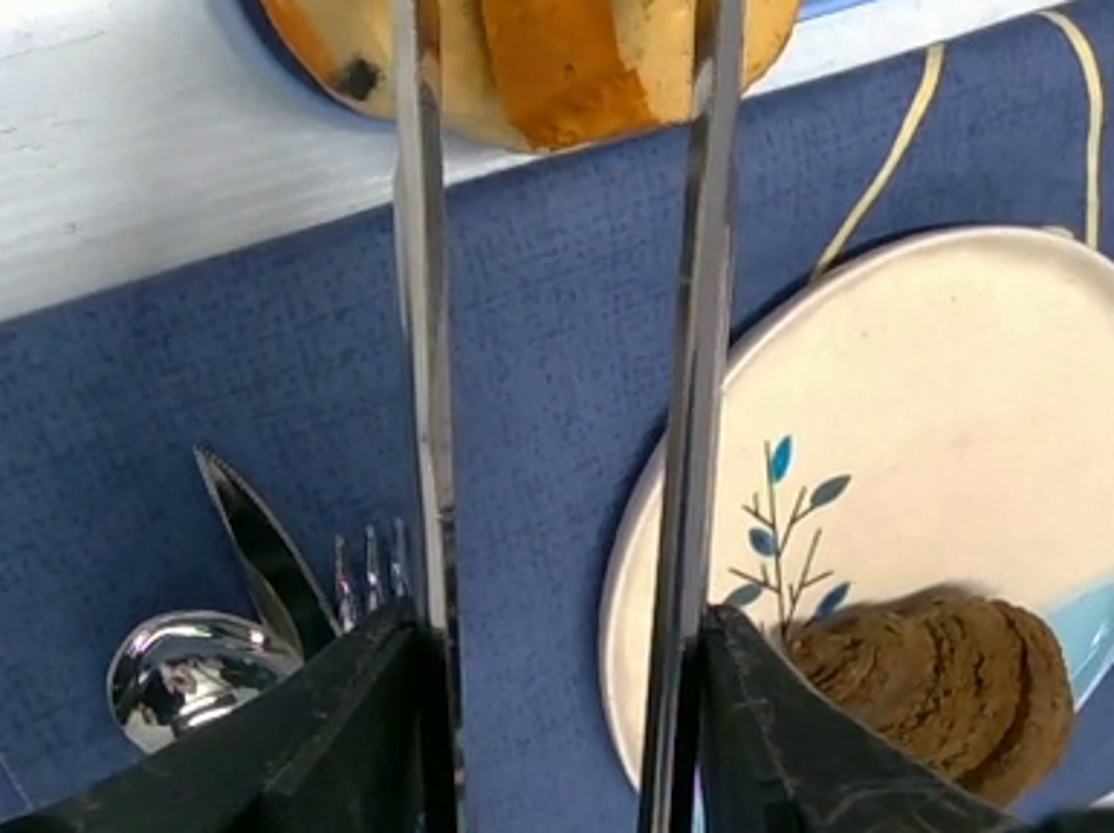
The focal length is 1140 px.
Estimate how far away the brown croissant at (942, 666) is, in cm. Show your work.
Real size ≈ 7.5 cm
Opposite edges: (853, 608), (1066, 747)
Size in the image = √((1066 - 853)² + (747 - 608)²) = 254 px
Distance = focal length · real size / size in the image = 1140 · 7.5 / 254 = 33.7 cm
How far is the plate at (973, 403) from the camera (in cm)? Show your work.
Real size ≈ 10.9 cm
Opposite edges: (915, 590), (1003, 230)
Size in the image = √((1003 - 915)² + (590 - 230)²) = 371 px
Distance = focal length · real size / size in the image = 1140 · 10.9 / 371 = 33.5 cm
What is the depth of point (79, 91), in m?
0.204
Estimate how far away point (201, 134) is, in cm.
21.6
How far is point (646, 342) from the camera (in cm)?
27.2
